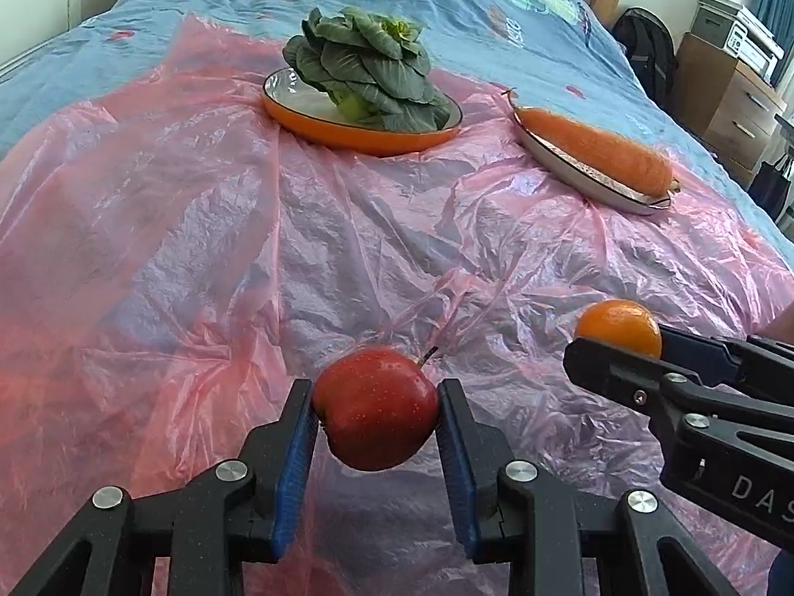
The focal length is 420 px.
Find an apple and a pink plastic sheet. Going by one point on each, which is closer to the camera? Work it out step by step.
Apple: pixel (376, 416), depth ≈ 9.8 cm
Pink plastic sheet: pixel (207, 232), depth ≈ 19.0 cm
Compare the depths: 9.8 < 19.0
Closer to the camera: apple
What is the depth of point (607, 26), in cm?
128.8
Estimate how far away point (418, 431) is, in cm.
10.1
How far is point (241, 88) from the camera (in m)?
0.32
